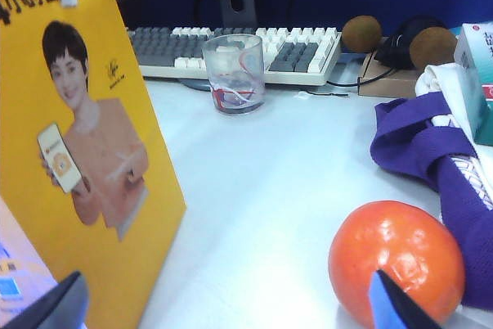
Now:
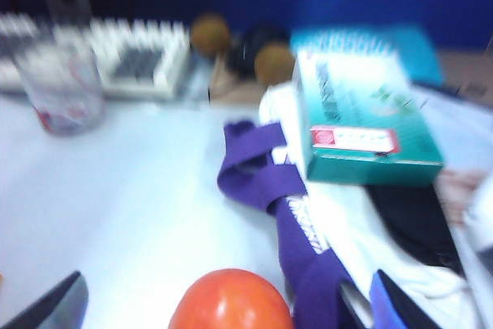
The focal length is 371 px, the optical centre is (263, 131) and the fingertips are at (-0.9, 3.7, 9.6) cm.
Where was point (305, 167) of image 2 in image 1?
[473, 130]
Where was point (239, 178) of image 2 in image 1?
[393, 149]
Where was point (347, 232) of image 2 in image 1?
out of view
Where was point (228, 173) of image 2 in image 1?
[381, 142]
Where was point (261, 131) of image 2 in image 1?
[419, 98]
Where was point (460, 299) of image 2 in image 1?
out of view
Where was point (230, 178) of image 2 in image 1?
[383, 149]
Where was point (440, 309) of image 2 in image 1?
out of view
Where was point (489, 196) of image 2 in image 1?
out of view
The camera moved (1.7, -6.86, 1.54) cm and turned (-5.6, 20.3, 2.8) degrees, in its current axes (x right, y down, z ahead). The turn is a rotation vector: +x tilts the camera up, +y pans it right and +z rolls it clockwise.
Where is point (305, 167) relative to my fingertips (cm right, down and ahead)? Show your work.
Match in image 1: (473, 130)
Lens distortion: small
Without the rotation = (473, 130) rotated by (5.6, -20.3, -2.8) degrees = (323, 89)
Shift in y = 89 - 167 = -78 px
Pixels from centre = 89 - 131 = -42 px
Depth = (focal length * move down - pixels from centre * move ahead) / shift = (371 * (-6.86) - (-42) * 1.54) / (-78) = (-2545.06 - (-64.68)) / (-78) = -2480.38 / (-78) = 31.8 cm
Right of the camera = (x - centre x) * depth / focal length = (305 - 263) * 31.8 / 371 = 3.6 cm
Down from the camera = (y - centre y) * depth / focal length = (167 - 131) * 31.8 / 371 = 3.1 cm
Offset = (right, down, depth) - fingertips = (3.6, 3.1, 31.8) - (-0.9, 3.7, 9.6) = (4.5, -0.6, 22.2) cm
Would the fingertips close on that exact spot? no
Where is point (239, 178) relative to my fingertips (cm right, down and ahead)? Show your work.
Match in image 1: (393, 149)
Lens distortion: small
Without the rotation = (393, 149) rotated by (5.6, -20.3, -2.8) degrees = (256, 109)
Shift in y = 109 - 178 = -69 px
Pixels from centre = 109 - 131 = -22 px
Depth = (focal length * move down - pixels from centre * move ahead) / shift = (371 * (-6.86) - (-22) * 1.54) / (-69) = (-2545.06 - (-33.88)) / (-69) = -2511.18 / (-69) = 36.4 cm
Right of the camera = (x - centre x) * depth / focal length = (239 - 263) * 36.4 / 371 = -2.4 cm
Down from the camera = (y - centre y) * depth / focal length = (178 - 131) * 36.4 / 371 = 4.6 cm
Offset = (right, down, depth) - fingertips = (-2.4, 4.6, 36.4) - (-0.9, 3.7, 9.6) = (-1.5, 0.9, 26.8) cm
Would the fingertips close on that exact spot? no
